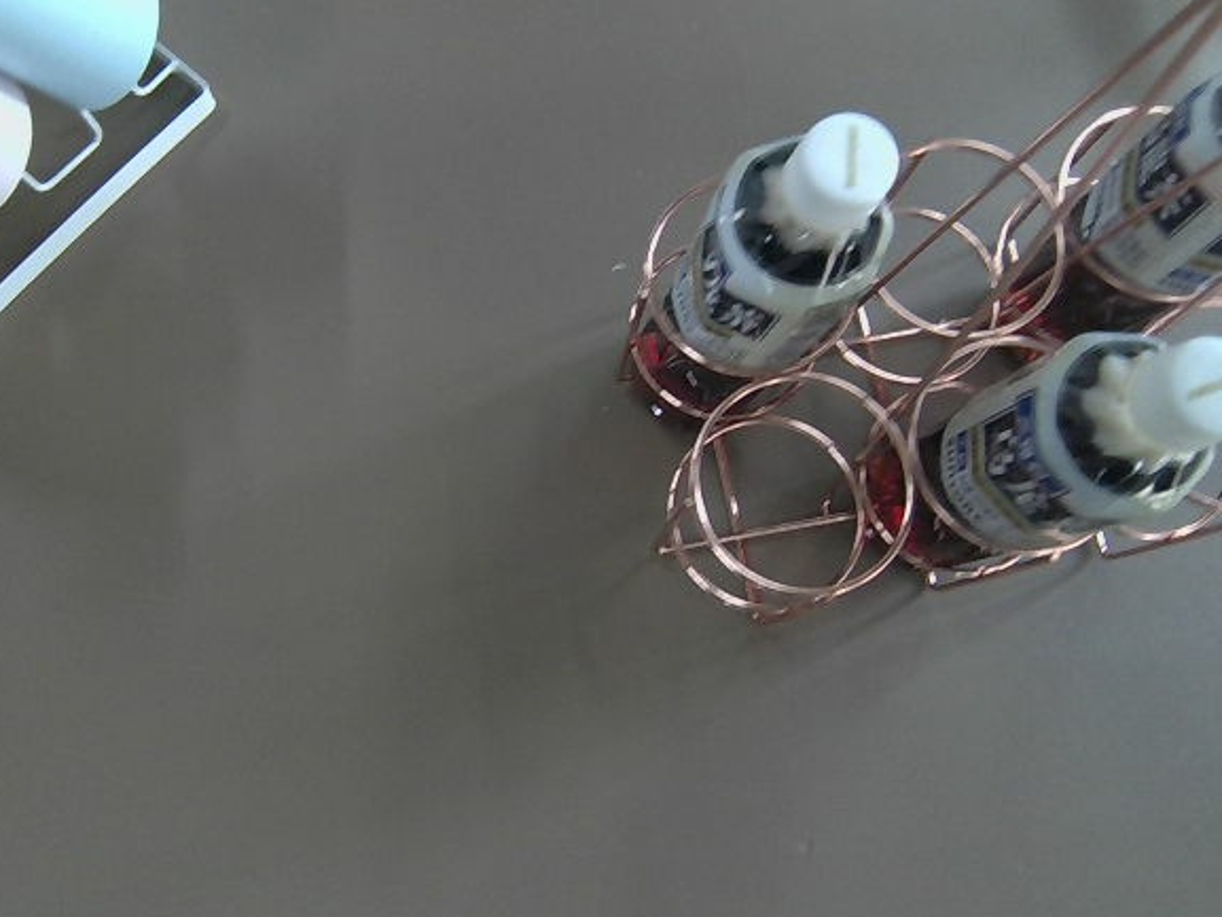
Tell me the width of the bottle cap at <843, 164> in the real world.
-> 2.9 cm.
